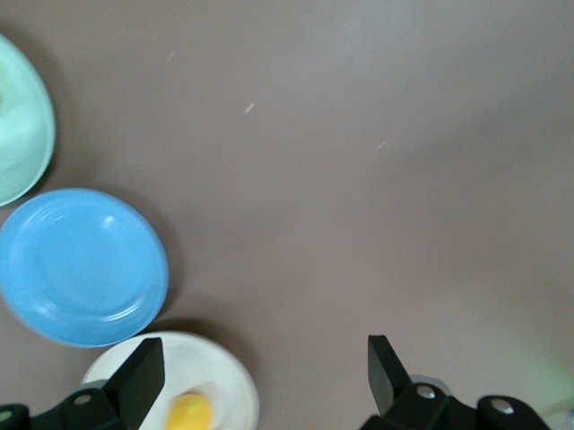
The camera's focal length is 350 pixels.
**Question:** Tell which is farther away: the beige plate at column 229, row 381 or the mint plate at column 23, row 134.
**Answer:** The beige plate is the more distant one.

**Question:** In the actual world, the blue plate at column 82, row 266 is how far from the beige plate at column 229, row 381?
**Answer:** Best guess: 23.2 cm.

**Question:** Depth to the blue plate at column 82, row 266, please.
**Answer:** Around 41.5 cm.

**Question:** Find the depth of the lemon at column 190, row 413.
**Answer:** I'd estimate 42.0 cm.

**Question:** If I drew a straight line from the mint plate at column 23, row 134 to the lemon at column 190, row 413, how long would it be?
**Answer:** That's roughly 37.7 cm.

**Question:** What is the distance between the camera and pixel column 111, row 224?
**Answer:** It's 40.4 cm away.

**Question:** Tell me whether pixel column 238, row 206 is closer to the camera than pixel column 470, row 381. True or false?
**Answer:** true

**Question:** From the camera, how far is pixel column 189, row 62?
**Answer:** It's about 38.0 cm away.

